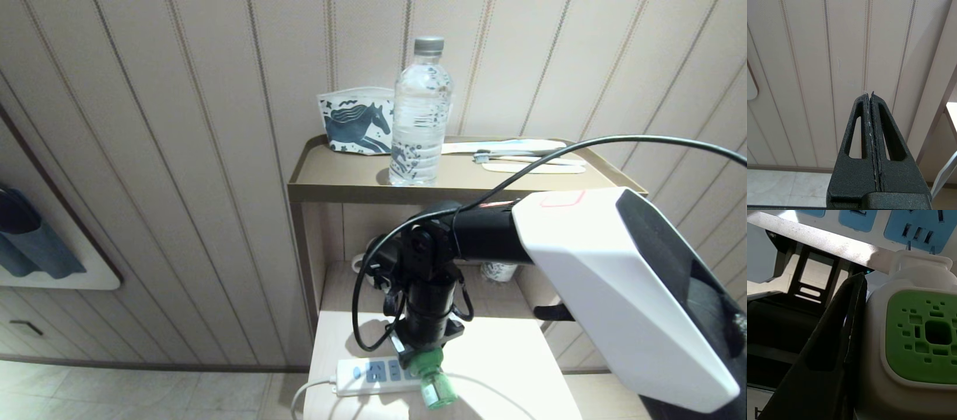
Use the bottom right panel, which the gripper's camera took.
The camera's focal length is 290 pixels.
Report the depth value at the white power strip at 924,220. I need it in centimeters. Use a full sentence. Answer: The white power strip at 924,220 lies at roughly 15.4 centimeters from the camera.
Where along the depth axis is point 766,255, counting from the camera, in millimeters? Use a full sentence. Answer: In this image, the depth of point 766,255 is roughly 890 millimeters.
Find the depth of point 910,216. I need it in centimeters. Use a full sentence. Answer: The distance from the camera to point 910,216 is 15.4 centimeters.
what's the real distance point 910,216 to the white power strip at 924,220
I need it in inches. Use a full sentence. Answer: The Euclidean distance from point 910,216 to the white power strip at 924,220 measures 0.3 inches.
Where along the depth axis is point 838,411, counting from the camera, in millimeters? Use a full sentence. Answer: Point 838,411 lies at roughly 68 millimeters from the camera.
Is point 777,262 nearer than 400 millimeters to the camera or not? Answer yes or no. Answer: No.
